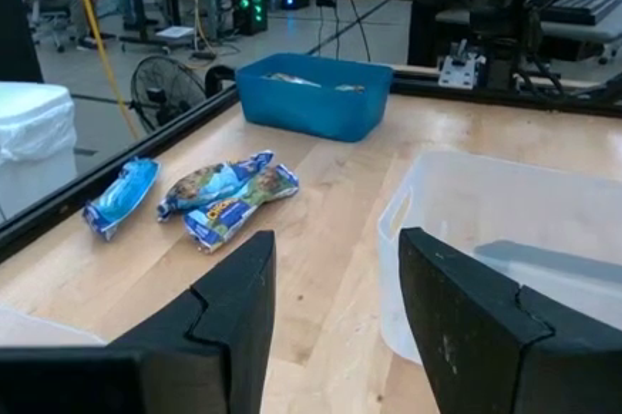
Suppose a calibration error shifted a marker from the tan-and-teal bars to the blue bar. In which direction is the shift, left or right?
Left
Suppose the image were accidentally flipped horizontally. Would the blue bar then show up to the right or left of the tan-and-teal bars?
Right
